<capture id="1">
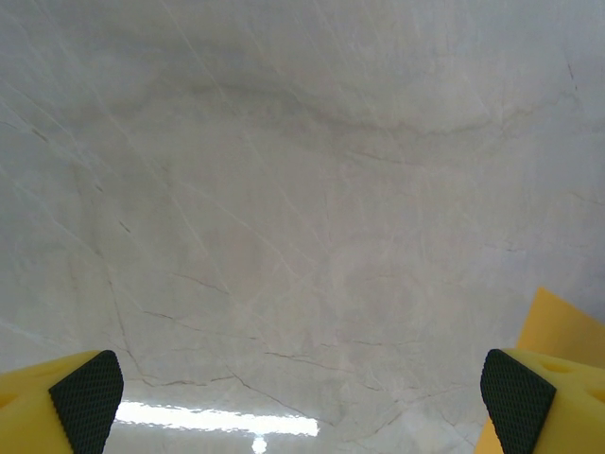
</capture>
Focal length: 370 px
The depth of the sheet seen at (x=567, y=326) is 25.0 cm.
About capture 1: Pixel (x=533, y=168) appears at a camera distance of 21.9 cm.
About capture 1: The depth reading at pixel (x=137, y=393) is 14.1 cm.
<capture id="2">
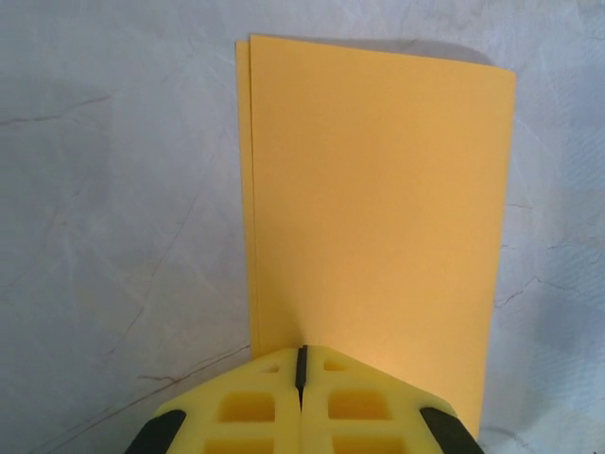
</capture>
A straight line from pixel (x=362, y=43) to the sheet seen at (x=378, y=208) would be 4.2 cm long.
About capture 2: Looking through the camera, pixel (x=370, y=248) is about 10.3 cm away.
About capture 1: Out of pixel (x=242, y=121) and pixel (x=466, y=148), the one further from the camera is pixel (x=466, y=148).
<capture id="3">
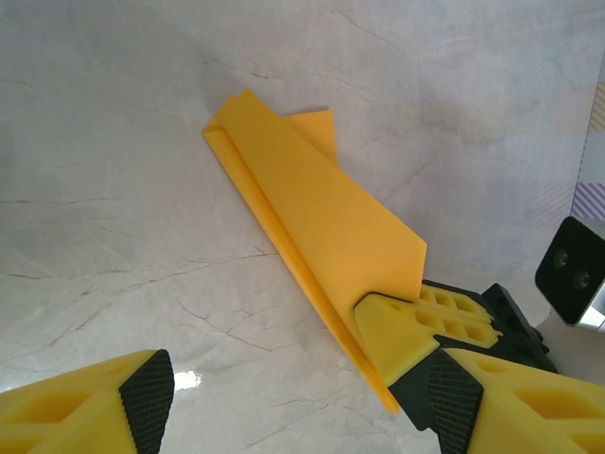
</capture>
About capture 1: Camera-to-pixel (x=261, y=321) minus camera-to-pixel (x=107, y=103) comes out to 3.2 cm.
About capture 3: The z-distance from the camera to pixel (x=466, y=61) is 28.2 cm.
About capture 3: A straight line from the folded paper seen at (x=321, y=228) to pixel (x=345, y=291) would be 3.6 cm long.
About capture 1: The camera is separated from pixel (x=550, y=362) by 7.9 cm.
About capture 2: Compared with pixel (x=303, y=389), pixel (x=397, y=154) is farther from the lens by 3.5 cm.
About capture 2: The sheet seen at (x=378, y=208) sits 10.3 cm from the camera.
